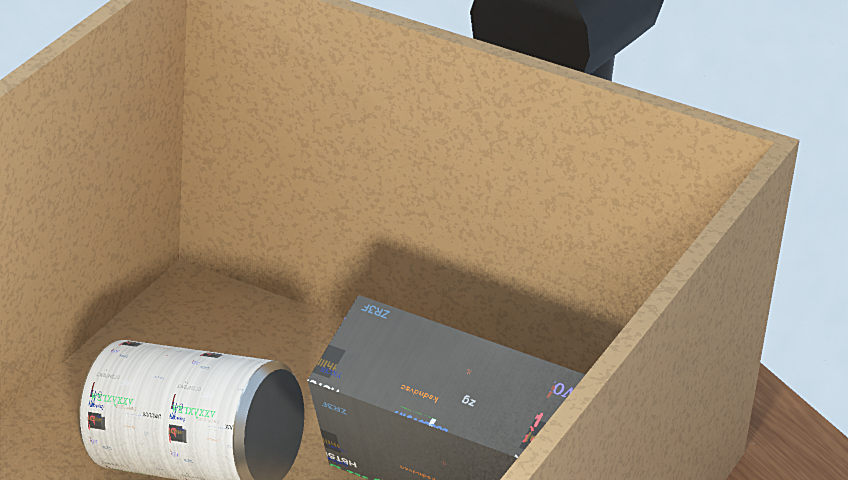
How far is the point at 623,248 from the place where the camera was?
1.570 meters

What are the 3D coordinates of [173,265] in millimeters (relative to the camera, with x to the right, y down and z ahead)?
(-161, 16, 1730)

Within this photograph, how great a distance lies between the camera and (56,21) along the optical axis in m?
3.867

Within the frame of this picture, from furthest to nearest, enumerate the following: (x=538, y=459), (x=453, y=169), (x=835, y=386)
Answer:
(x=835, y=386) > (x=453, y=169) > (x=538, y=459)

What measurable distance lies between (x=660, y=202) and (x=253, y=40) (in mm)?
271

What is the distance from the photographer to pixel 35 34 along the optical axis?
12.567ft

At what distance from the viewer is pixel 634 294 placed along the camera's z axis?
1.582 meters

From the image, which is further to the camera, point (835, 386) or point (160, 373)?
point (835, 386)

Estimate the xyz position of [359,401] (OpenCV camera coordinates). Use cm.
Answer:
(-3.6, 8.9, 148.7)

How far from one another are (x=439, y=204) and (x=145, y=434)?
24.4cm

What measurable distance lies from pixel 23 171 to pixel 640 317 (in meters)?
0.387

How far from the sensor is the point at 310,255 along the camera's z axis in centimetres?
168.4

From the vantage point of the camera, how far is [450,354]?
149.7 cm

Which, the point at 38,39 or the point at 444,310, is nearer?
the point at 444,310

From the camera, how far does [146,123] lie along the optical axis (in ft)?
5.365

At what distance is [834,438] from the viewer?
1633 mm

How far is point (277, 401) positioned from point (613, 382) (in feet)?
0.861
